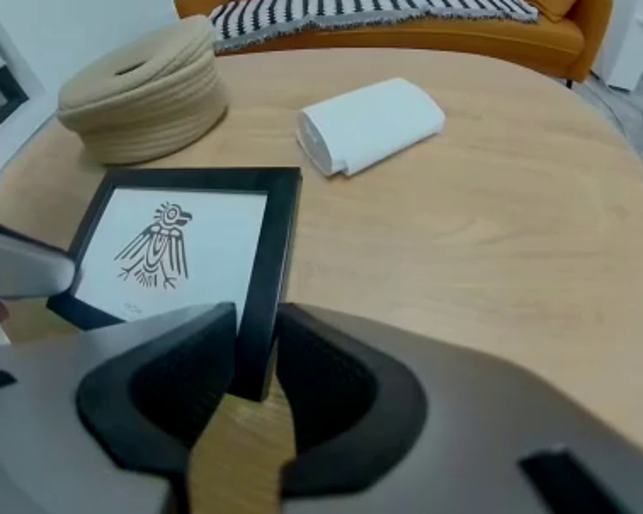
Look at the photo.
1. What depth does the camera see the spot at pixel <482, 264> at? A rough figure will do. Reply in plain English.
The distance from the camera to the spot at pixel <482, 264> is 7 in.
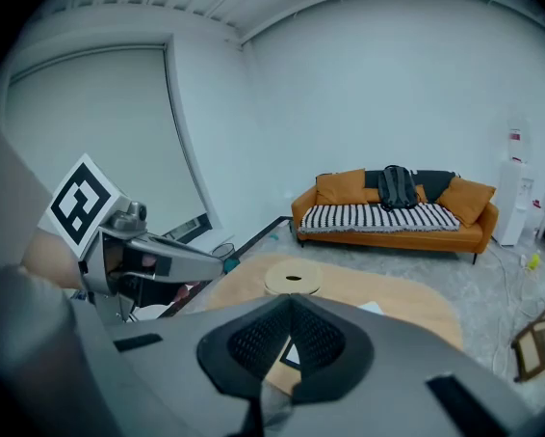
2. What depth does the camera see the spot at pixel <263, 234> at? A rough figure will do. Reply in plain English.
The distance from the camera to the spot at pixel <263, 234> is 77 in.
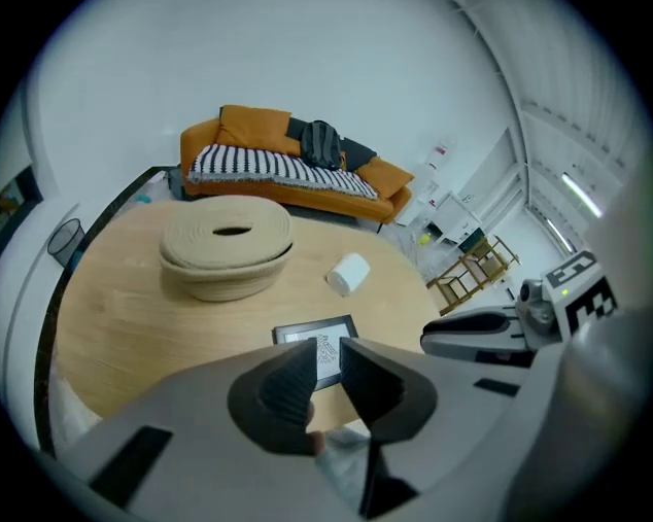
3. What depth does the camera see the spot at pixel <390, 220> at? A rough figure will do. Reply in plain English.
The distance from the camera to the spot at pixel <390, 220> is 55 in.
